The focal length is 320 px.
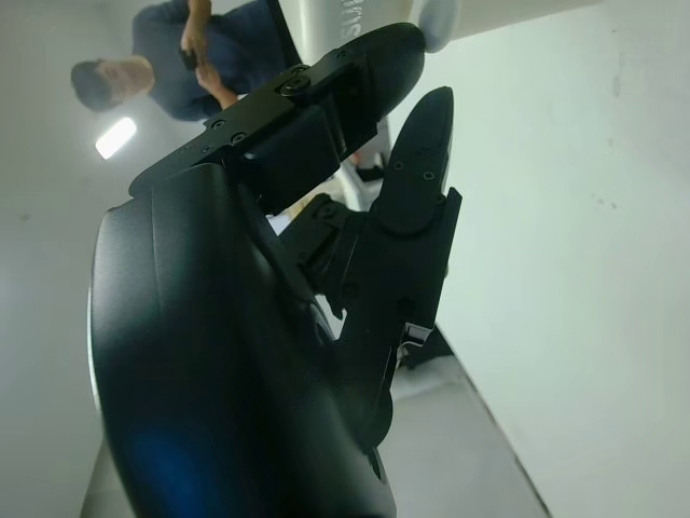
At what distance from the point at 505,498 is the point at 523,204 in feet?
4.483

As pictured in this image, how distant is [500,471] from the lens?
4.074 feet

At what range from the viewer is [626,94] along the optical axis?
169 mm

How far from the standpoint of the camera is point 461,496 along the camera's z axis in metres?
1.205

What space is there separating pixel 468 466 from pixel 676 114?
152.4 cm

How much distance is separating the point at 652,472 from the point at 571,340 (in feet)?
0.390

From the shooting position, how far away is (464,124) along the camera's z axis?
0.328m

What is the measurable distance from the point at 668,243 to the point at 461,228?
241 mm

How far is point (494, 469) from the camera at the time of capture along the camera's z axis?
1.253 metres

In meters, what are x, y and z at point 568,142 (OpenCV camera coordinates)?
(0.157, -0.073, 0.216)

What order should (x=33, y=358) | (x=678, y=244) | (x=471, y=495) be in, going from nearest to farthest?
(x=678, y=244), (x=471, y=495), (x=33, y=358)

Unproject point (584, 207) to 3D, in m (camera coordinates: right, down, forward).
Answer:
(0.175, -0.030, 0.224)

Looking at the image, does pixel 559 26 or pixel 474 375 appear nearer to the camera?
pixel 559 26

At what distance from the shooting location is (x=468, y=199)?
0.371 metres

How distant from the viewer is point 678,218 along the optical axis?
0.548 feet

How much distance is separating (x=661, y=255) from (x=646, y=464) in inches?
7.99

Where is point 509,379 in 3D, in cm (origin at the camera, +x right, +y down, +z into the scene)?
(24.7, 18.5, 45.8)

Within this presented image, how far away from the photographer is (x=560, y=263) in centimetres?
27.0

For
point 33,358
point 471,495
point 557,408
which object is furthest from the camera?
point 33,358

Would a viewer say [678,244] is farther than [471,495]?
No

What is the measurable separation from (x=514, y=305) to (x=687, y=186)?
0.757 feet

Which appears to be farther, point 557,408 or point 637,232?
point 557,408

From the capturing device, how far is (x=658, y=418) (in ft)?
0.748
